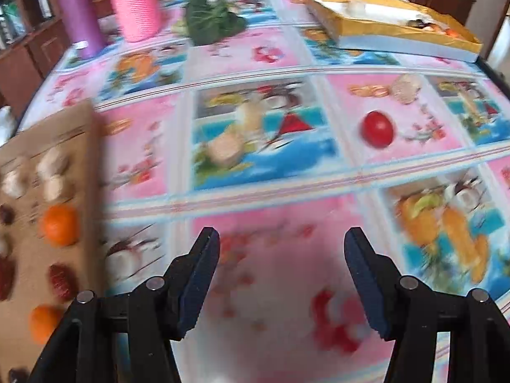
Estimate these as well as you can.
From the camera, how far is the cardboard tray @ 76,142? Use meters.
0.216 m from the camera.
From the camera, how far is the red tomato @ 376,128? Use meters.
0.205 m from the camera.
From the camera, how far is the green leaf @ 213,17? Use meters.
0.328 m from the camera.
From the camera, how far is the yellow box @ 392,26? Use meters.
0.289 m from the camera.
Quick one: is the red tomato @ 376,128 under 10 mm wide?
No
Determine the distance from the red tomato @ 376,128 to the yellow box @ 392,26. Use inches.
Approximately 7.6 in.
